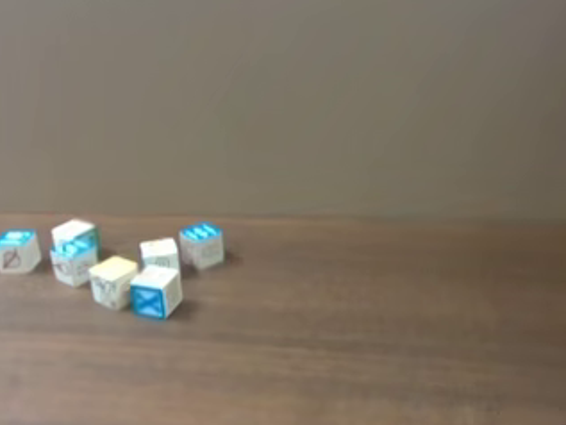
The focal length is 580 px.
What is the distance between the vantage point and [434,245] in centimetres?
57.3

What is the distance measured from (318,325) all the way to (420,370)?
88mm

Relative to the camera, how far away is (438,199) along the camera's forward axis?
623 mm

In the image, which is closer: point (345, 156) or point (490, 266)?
point (490, 266)

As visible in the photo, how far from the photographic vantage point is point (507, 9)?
1.779 feet

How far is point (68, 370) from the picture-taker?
401 mm

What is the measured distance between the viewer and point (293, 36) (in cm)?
56.8

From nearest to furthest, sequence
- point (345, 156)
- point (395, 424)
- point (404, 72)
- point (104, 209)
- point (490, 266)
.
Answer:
point (395, 424) < point (490, 266) < point (404, 72) < point (345, 156) < point (104, 209)

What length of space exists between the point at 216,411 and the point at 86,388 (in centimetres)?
9.4

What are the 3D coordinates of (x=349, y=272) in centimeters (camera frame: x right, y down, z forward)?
(6.0, 5.5, 52.5)

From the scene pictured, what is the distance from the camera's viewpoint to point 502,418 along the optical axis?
352 mm

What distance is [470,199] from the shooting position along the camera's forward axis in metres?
0.620

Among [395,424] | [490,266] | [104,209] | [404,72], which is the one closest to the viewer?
[395,424]

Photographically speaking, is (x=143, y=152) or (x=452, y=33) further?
(x=143, y=152)

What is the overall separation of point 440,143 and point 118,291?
13.73 inches

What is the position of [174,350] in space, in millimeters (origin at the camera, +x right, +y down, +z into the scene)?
(-80, 102, 420)

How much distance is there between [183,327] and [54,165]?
0.987 ft

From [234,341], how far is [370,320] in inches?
4.25

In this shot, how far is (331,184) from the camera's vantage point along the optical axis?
0.628 m

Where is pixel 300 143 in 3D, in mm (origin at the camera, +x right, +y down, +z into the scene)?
(18, -71, 611)

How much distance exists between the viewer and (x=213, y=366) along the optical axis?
0.403 metres

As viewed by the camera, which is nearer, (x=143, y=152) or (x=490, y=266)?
(x=490, y=266)

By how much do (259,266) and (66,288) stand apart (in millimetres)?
175
